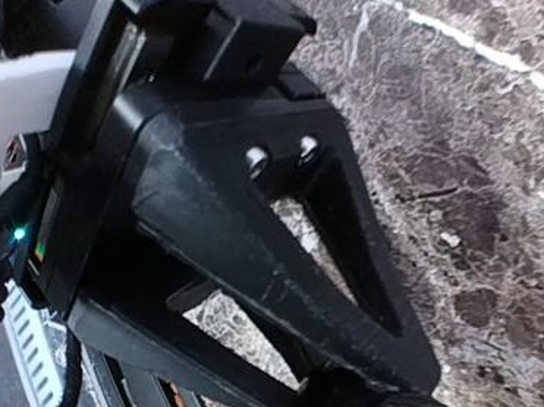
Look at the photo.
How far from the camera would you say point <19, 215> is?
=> approximately 10.2 cm
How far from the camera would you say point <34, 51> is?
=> approximately 12.2 cm
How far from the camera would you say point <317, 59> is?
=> approximately 24.8 cm
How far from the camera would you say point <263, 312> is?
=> approximately 9.6 cm
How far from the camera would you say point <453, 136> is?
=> approximately 20.2 cm
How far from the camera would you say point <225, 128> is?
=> approximately 9.6 cm
